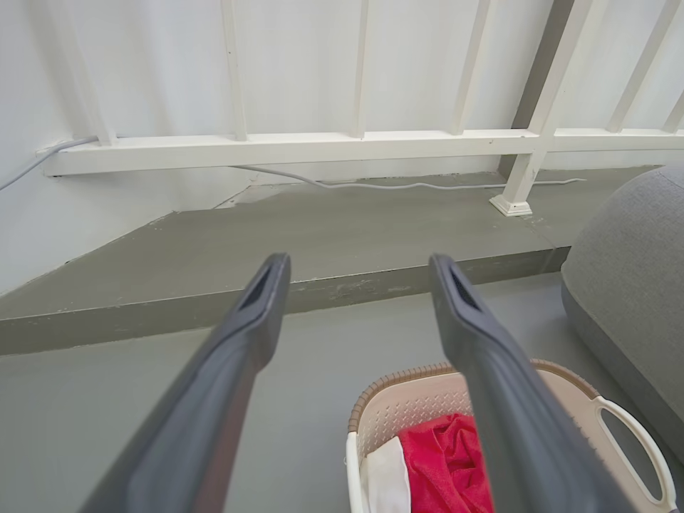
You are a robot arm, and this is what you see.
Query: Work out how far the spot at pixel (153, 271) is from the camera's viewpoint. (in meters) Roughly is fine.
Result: About 0.58 m from the camera.
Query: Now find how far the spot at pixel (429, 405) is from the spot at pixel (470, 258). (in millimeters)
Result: 330 mm
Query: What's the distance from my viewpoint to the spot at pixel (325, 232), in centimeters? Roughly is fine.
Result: I'd estimate 69 cm.
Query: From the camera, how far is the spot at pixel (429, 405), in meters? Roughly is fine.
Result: I'd say 0.41 m.
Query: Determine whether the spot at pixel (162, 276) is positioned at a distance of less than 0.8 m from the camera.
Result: yep
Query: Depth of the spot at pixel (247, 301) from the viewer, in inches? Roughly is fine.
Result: Approximately 4 in.
